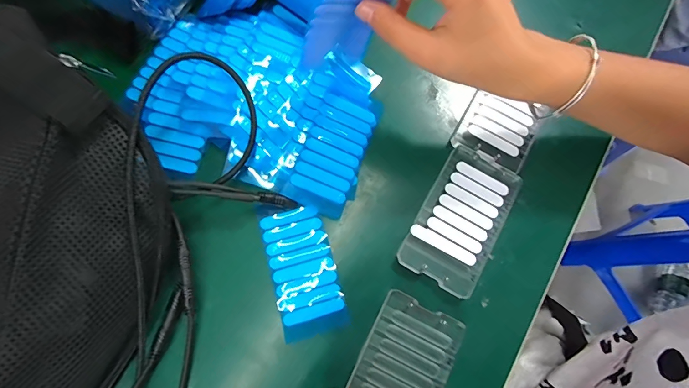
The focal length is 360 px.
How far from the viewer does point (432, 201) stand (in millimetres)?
319

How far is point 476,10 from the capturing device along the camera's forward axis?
0.207 meters

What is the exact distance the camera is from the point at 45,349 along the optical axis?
0.755 feet

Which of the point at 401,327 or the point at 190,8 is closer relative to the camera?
the point at 401,327

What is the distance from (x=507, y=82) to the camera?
24.3cm

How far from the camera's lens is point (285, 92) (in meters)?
0.333

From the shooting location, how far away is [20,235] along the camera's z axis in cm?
21.8

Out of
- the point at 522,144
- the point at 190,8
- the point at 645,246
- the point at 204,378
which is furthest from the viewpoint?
the point at 645,246

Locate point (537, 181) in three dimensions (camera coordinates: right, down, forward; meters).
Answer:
(0.182, -0.011, 0.337)

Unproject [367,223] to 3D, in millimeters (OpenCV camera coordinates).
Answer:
(21, 27, 320)

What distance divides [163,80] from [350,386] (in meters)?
0.308

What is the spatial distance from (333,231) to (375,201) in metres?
0.046

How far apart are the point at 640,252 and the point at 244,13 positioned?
0.937 meters

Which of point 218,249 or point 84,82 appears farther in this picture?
point 218,249

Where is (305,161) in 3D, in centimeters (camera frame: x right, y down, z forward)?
(-3.5, -2.9, 32.1)

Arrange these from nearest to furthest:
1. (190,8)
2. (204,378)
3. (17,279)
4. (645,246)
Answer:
(17,279) < (204,378) < (190,8) < (645,246)

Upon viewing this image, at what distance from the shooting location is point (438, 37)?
22.5cm

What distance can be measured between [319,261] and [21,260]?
0.200 m

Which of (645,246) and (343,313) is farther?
(645,246)

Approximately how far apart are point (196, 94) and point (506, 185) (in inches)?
11.52

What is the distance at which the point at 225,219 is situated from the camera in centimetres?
31.2

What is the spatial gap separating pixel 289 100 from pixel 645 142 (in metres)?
0.306

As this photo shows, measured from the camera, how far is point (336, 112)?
33.4 cm
